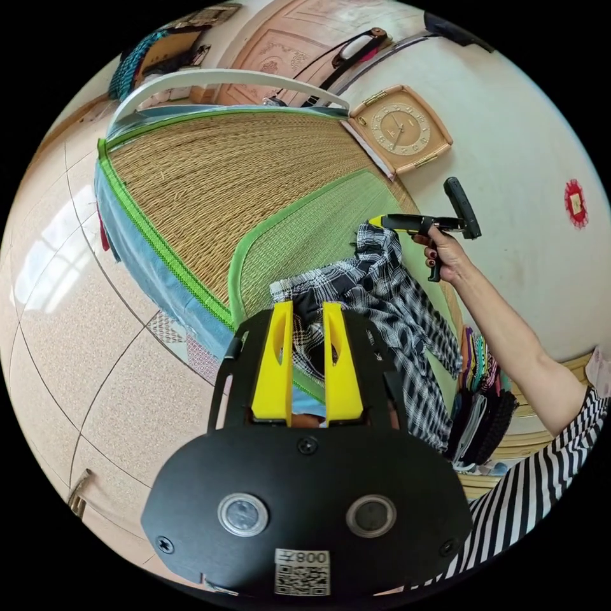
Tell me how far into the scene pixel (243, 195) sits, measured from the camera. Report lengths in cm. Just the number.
20.5
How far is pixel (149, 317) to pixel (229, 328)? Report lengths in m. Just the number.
0.643
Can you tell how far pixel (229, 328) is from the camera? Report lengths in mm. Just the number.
173
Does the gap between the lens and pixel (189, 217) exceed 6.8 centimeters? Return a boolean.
true
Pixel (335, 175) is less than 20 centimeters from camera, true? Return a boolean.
false
